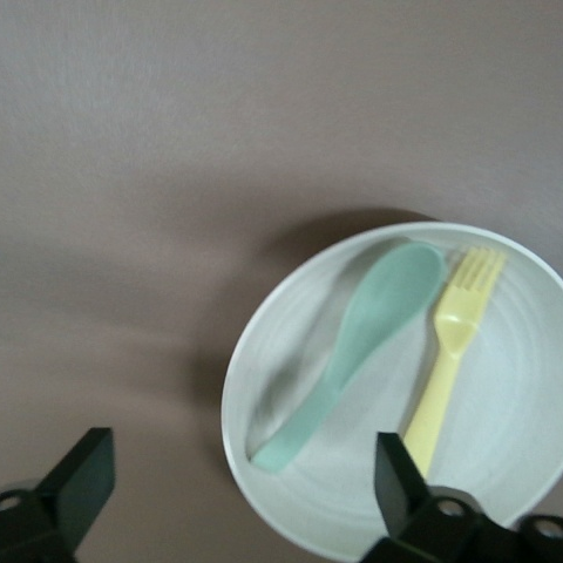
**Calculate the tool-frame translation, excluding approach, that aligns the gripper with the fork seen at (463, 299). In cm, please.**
Right: 11.3 centimeters; up: 4.8 centimeters

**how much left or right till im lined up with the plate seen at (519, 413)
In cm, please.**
Right: 15.9 centimeters

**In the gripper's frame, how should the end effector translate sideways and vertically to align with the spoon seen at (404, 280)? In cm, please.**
Right: 7.6 centimeters; up: 5.9 centimeters

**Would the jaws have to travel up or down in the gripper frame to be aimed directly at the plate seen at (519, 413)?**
Down

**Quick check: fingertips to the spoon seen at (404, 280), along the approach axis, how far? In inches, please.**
About 2.8 inches

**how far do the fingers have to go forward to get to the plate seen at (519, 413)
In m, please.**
About 0.107 meters

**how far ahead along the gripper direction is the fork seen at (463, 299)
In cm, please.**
About 8.5 centimeters

